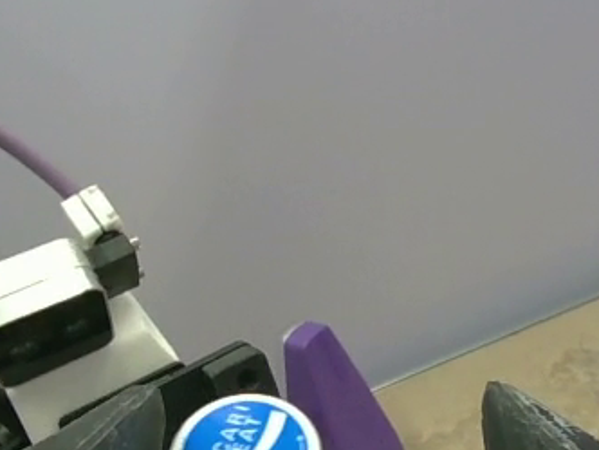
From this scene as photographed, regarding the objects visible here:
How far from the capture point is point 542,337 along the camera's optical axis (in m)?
0.84

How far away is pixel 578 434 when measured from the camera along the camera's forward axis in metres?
0.11

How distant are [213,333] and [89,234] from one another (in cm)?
61.4

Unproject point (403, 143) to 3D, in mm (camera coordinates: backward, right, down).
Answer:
(-824, 119, -91)

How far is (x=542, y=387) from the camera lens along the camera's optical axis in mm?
761

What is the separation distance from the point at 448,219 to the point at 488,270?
0.09 metres

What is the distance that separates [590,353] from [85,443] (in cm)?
78.4

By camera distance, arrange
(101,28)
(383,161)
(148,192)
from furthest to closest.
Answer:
1. (383,161)
2. (148,192)
3. (101,28)

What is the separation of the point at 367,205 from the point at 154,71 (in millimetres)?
276

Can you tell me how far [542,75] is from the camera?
837mm

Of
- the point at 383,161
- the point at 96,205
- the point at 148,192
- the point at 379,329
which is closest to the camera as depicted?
the point at 96,205

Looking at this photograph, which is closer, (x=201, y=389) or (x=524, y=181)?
(x=201, y=389)

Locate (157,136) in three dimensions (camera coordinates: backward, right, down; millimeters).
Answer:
(-761, -147, -90)

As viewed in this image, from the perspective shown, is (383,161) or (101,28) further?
(383,161)

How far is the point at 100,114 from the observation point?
0.74 m

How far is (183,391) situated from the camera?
0.820ft

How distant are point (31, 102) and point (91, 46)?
0.08 m

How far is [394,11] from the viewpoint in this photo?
77.7 centimetres

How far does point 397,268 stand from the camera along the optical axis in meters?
0.87

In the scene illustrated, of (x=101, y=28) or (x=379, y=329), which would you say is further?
(x=379, y=329)

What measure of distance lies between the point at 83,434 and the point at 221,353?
14.8cm

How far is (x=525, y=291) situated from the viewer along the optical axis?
36.36 inches

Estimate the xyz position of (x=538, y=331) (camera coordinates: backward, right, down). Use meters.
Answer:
(-0.857, 0.295, 0.131)
